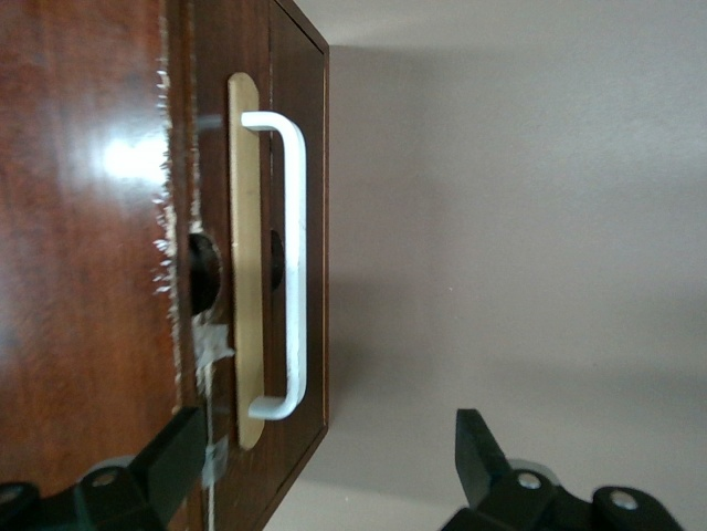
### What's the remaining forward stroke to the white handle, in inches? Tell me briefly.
Approximately 2.9 in.

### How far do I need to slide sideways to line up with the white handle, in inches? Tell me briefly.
1.5 in left, roughly.

